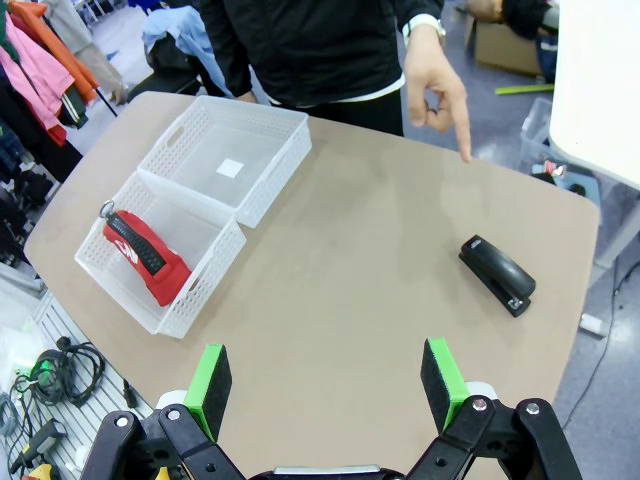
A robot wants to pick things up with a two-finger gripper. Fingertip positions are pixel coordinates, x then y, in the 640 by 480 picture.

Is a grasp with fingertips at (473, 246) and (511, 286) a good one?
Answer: No

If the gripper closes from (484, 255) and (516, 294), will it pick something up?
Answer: No

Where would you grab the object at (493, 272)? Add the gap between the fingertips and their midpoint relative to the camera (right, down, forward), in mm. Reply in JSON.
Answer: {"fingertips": [[483, 289], [512, 256]], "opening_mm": 64, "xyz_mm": [231, 33, 433]}

